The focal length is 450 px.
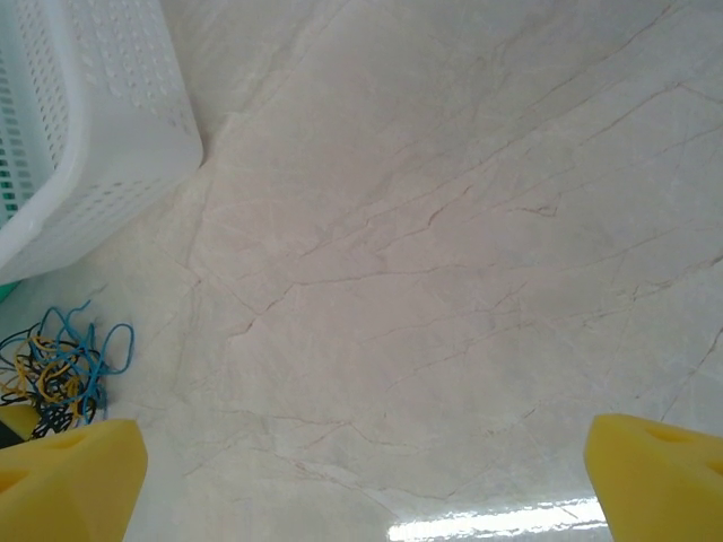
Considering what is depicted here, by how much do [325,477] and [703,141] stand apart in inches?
9.56

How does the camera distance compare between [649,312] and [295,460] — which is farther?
[295,460]

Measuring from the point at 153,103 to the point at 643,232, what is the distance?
0.827 feet

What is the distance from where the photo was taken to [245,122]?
279mm

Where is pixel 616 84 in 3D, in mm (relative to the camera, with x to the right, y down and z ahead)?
(105, -76, 177)

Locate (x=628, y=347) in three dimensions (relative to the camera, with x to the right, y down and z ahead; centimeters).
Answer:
(11.1, 3.0, 17.9)

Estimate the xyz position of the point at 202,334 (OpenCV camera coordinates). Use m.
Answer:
(-0.106, 0.043, 0.307)

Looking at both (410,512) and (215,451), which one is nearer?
(410,512)

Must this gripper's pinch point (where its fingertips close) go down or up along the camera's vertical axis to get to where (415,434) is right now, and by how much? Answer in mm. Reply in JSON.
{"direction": "down", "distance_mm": 48}

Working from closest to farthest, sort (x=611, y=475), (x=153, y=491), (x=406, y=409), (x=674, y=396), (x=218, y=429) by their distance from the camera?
(x=611, y=475)
(x=674, y=396)
(x=406, y=409)
(x=218, y=429)
(x=153, y=491)

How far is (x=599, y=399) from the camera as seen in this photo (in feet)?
0.61

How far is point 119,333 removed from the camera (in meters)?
0.36

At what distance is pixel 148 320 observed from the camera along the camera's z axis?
33.7cm

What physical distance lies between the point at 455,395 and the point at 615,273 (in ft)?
0.30

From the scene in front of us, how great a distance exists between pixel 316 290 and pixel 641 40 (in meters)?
0.19

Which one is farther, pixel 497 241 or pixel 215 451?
pixel 215 451

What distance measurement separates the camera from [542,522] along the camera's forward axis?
19.8cm

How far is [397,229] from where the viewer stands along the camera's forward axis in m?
0.23

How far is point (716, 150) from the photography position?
162 mm

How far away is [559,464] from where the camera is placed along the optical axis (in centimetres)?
19.3

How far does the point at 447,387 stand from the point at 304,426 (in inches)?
3.78

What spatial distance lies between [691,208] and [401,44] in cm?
15.0

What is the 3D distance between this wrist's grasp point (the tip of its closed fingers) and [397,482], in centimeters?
16.2

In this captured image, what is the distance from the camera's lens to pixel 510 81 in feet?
0.65

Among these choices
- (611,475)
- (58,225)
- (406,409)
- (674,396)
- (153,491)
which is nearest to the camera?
(611,475)

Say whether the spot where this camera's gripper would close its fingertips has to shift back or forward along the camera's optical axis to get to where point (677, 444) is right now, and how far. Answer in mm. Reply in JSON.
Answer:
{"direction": "back", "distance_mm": 18}

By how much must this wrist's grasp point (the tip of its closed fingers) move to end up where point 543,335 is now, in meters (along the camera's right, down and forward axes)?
(0.081, -0.007, 0.102)
